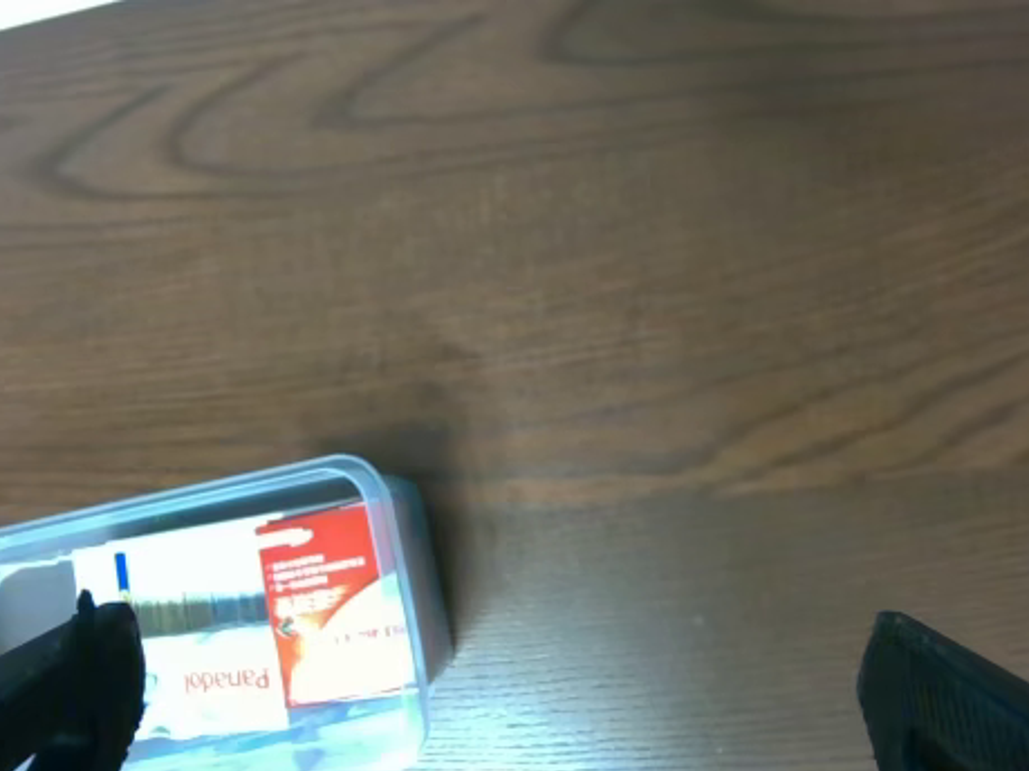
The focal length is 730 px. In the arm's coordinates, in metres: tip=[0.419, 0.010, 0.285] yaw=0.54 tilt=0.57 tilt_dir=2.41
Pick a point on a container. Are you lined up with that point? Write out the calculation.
Container: pixel (270, 570)
Spot straight below the gripper: (607, 527)
Error right in the picture ≈ -0.156 m
Error up in the picture ≈ -0.019 m
Picture right, in the arm's axes = (cos(yaw), sin(yaw)) = (cos(0.54), sin(0.54)) = (0.858, 0.514)
Picture up, in the arm's axes = (-sin(yaw), cos(yaw)) = (-0.514, 0.858)
Move = error right × picture right + error up × picture up = -0.156 × (0.858, 0.514) + (-0.019) × (-0.514, 0.858) = (-0.124, -0.096) m
New position = tip + move = (0.419, 0.010) + (-0.124, -0.096) = (0.295, -0.086) m
Length of the move = √((-0.124)² + (-0.096)²) = 0.157 m
Lined up (within 0.02 m)? 0.157 ≥ 0.02, so no
